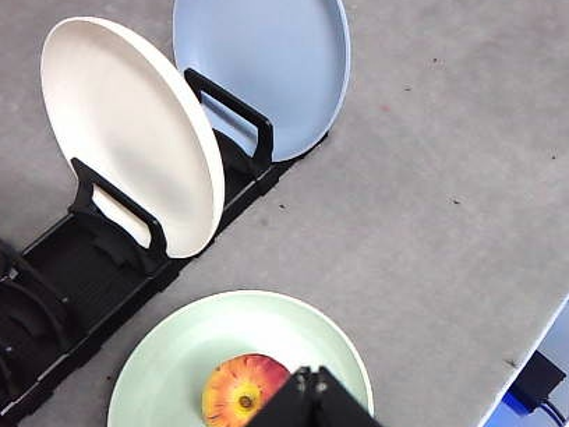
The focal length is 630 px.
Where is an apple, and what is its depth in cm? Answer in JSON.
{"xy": [243, 381], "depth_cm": 43.8}
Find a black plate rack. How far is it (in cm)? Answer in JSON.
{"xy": [4, 342], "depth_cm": 45.0}
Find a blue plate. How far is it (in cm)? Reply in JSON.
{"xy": [260, 11], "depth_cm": 56.6}
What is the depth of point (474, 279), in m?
0.556
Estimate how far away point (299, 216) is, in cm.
58.8
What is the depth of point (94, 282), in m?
0.550
